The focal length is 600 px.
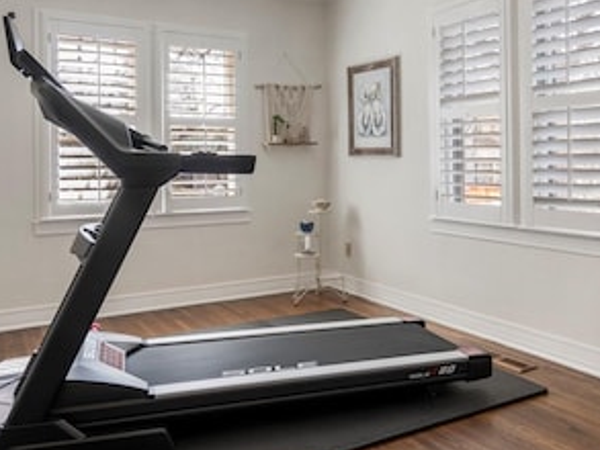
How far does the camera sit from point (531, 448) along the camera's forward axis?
7.49 feet

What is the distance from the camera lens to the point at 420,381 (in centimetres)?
270

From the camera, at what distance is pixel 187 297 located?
468cm

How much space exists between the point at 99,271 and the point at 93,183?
226 centimetres

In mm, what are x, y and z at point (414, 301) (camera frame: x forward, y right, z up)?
(4274, 823, -529)

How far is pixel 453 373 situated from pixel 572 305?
84cm

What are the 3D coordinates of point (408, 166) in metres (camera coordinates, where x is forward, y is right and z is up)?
(4.26, 0.79, 0.43)

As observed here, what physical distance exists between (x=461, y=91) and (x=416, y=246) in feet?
3.82

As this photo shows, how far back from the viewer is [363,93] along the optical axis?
15.2 ft

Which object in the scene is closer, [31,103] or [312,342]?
[312,342]

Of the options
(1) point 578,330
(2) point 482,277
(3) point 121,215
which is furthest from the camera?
(2) point 482,277

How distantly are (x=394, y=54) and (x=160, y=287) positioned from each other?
2449 mm

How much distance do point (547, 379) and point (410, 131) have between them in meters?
1.93

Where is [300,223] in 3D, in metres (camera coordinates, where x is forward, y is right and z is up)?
(5.04, 0.01, 0.03)

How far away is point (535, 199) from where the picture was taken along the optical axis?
3.22m

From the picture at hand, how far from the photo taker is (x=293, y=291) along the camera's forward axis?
506 cm

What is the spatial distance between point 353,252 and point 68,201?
2192 millimetres

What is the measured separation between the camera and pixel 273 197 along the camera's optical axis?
16.4 ft

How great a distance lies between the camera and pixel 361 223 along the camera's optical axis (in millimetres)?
4826

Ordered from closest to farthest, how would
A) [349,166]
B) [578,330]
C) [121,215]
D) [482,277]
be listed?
[121,215], [578,330], [482,277], [349,166]

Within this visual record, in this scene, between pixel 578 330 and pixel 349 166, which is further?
pixel 349 166

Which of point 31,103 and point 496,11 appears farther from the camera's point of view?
point 31,103

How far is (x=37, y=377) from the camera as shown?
7.12ft
